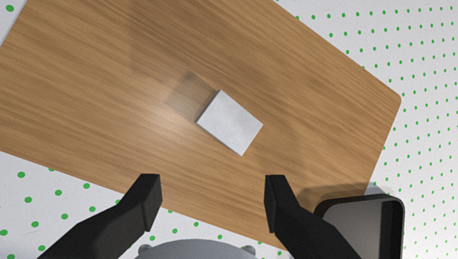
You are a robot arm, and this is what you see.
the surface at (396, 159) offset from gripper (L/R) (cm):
32.1 right
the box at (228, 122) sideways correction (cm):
0.8 right
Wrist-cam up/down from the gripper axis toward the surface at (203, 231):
down
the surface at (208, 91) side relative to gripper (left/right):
left
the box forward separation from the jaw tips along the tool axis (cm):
17.1
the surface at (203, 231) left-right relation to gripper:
left
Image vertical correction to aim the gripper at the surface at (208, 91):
up
